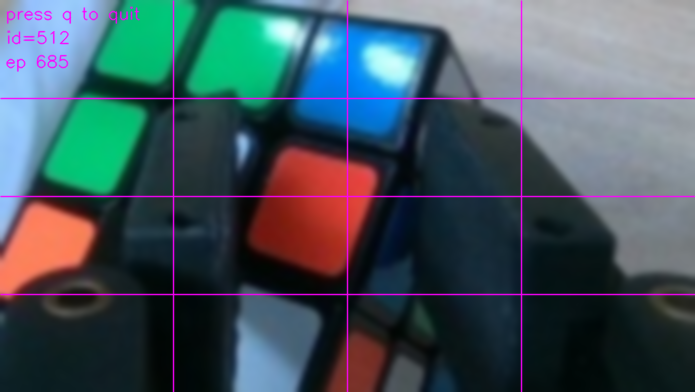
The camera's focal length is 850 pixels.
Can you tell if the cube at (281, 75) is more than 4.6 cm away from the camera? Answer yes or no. yes
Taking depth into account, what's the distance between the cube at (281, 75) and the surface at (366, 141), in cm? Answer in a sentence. The distance is about 1.4 cm.
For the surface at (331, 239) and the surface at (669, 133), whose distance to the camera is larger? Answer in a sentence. The surface at (669, 133) is the farther one.
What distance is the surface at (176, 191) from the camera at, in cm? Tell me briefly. Maybe 7.8 cm.
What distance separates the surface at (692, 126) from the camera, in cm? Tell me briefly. Looks like 15.0 cm.
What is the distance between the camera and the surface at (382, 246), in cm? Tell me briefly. Roughly 9.6 cm.
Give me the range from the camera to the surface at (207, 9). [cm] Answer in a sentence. It's 11.1 cm away.
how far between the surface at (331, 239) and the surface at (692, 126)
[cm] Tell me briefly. Straight line: 8.4 cm.
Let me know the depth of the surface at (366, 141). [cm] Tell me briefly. Maybe 9.8 cm.
